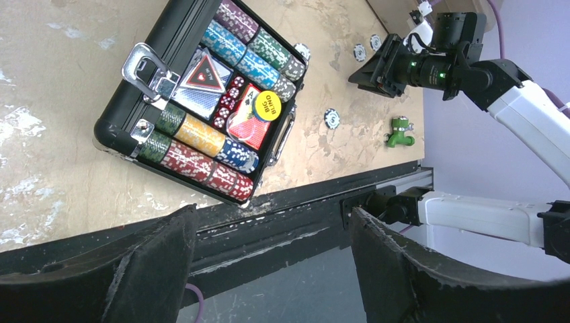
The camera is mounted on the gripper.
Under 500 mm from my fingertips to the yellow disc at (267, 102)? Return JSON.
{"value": true}
